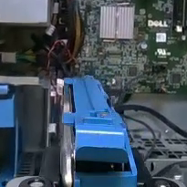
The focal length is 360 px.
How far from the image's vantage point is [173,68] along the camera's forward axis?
492mm

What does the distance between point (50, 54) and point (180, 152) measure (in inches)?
7.71

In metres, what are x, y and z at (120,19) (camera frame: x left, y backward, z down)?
(-0.035, -0.467, -0.097)

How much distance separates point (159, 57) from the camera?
48.7 cm

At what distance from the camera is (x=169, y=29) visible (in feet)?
1.582

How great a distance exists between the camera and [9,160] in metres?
0.434

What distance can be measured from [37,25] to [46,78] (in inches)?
2.26

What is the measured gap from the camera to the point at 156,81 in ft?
1.614

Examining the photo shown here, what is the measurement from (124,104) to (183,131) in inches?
3.20

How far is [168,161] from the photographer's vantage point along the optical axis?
420 millimetres

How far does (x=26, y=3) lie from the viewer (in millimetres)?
316

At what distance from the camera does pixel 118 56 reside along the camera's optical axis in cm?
48.0

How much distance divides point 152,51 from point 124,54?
38 mm

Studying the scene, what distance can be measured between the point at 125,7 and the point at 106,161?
1.208 feet

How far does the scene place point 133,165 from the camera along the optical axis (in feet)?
0.421

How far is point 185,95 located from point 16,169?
25.0cm

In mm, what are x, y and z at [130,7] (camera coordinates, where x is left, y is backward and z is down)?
(-48, -466, -112)

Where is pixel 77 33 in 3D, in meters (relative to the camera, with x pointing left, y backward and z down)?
(0.018, -0.404, -0.068)
